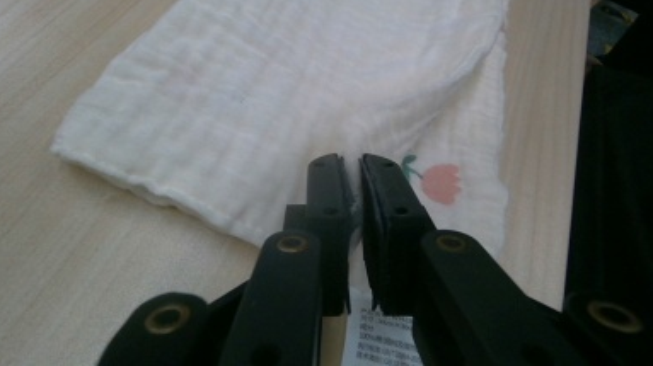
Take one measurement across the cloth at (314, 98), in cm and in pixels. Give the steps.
Physical size ≈ 16.7 cm
Edges: (85, 92), (501, 104)
Apparent size = √((501 − 85)² + (104 − 92)²) = 416 px
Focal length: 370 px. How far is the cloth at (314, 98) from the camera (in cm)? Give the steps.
Distance = focal length × physical size ÷ apparent size = 370 × 16.7 ÷ 416 = 14.9 cm
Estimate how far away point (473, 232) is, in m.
0.135
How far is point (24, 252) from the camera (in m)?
0.103
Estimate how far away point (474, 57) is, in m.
0.165
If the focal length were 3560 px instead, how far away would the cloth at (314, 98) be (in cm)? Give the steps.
Distance = focal length × physical size ÷ apparent size = 3560 × 16.7 ÷ 416 = 142.9 cm
